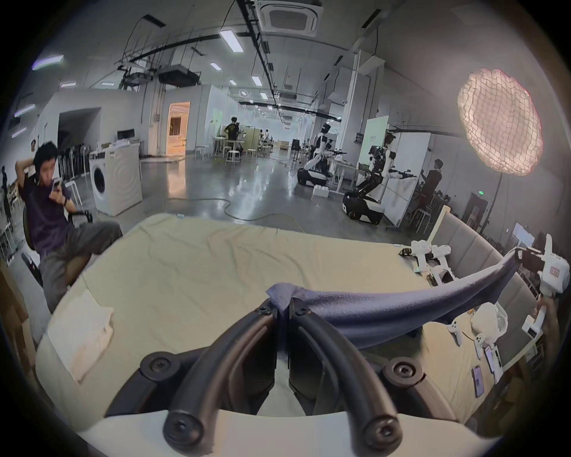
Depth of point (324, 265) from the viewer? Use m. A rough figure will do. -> Approximately 0.7 m.
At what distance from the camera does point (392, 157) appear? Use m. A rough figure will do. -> Approximately 2.0 m.
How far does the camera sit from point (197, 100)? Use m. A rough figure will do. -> Approximately 4.5 m.
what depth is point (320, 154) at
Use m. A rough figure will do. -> Approximately 3.5 m.
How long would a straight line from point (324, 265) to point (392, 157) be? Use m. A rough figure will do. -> Approximately 2.2 m.
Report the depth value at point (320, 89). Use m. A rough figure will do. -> Approximately 5.3 m.
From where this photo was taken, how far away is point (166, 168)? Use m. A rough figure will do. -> Approximately 3.6 m.
